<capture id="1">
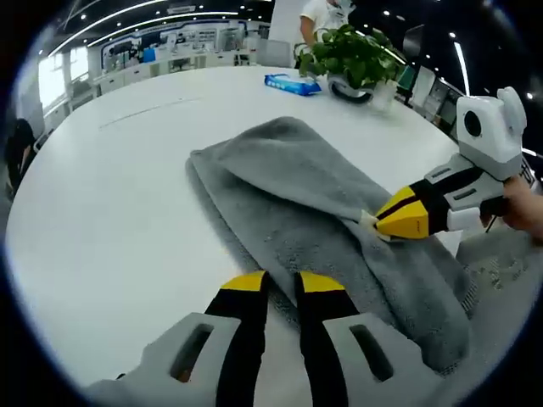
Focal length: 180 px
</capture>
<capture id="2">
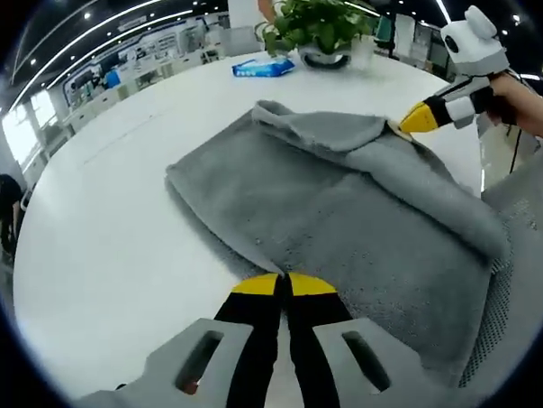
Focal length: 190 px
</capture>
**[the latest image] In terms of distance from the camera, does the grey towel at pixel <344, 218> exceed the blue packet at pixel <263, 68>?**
no

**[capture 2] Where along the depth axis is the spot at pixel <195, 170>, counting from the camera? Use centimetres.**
19.5 centimeters

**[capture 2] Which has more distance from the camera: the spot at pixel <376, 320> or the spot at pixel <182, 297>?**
the spot at pixel <182, 297>

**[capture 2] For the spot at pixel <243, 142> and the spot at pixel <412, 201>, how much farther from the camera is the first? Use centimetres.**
7.6 centimeters

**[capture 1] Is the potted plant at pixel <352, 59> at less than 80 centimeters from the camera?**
yes

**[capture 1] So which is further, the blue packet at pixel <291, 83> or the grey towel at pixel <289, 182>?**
the blue packet

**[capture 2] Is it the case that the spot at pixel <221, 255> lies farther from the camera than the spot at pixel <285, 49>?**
no

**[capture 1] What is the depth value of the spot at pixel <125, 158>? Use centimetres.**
19.2 centimeters

